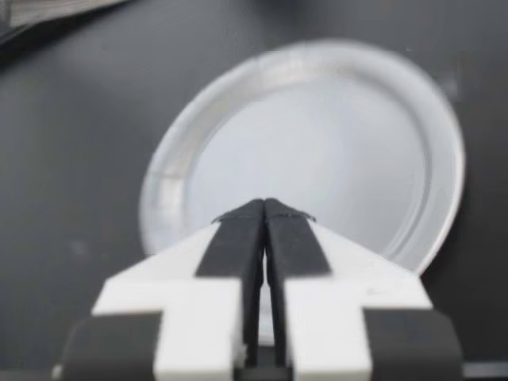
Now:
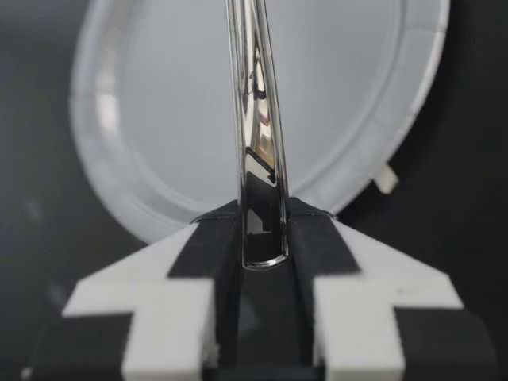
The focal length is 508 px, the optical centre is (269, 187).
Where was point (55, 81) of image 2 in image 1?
[128, 154]
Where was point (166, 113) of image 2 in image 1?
[221, 212]
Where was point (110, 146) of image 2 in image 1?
[167, 222]
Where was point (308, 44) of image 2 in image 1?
[348, 197]
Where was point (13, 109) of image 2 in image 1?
[82, 164]
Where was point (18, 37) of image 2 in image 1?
[103, 107]
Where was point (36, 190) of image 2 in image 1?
[84, 237]
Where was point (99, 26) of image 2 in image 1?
[184, 127]
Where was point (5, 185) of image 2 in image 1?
[56, 224]
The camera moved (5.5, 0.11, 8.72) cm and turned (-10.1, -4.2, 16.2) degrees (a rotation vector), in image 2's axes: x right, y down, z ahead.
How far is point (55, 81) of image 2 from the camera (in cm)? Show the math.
Same point in image 1: (128, 154)
Lens distortion: small
Without the rotation = (128, 154) rotated by (10.1, 4.2, -16.2) degrees = (148, 101)
Parallax in x = 148 - 55 = 93 px
Pixels from centre = 148 - 269 = -121 px
Depth = (focal length * move right - pixels from centre * move ahead) / parallax = (508 * 5.5 - (-121) * 8.72) / 93 = (2794 - (-1055.12)) / 93 = 3849.12 / 93 = 41.4 cm
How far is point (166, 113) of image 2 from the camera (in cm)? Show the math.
Same point in image 1: (221, 212)
Lens distortion: small
Without the rotation = (221, 212) rotated by (10.1, 4.2, -16.2) degrees = (254, 131)
Parallax in x = 254 - 166 = 88 px
Pixels from centre = 254 - 269 = -15 px
Depth = (focal length * move right - pixels from centre * move ahead) / parallax = (508 * 5.5 - (-15) * 8.72) / 88 = (2794 - (-130.8)) / 88 = 2924.8 / 88 = 33.2 cm
